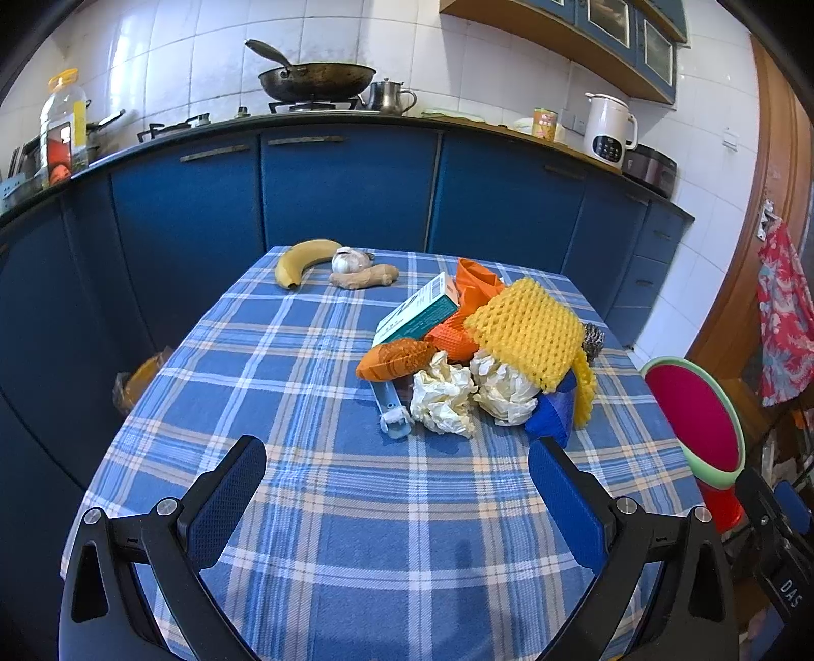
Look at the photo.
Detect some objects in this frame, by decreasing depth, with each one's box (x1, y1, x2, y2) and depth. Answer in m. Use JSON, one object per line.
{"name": "white electric kettle", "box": [583, 93, 638, 170], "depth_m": 0.717}
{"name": "garlic bulb", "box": [332, 247, 372, 274], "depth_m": 0.413}
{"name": "ginger root", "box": [329, 264, 399, 290], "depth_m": 0.408}
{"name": "yellow banana", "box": [275, 239, 342, 289], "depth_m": 0.384}
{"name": "orange plastic packaging", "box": [424, 258, 505, 363], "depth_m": 0.265}
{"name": "teal and white box", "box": [373, 272, 458, 346], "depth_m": 0.256}
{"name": "crumpled white paper", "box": [470, 349, 539, 426], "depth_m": 0.238}
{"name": "yellow foam net", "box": [464, 278, 597, 427], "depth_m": 0.228}
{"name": "crumpled white paper", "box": [410, 351, 477, 438], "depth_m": 0.211}

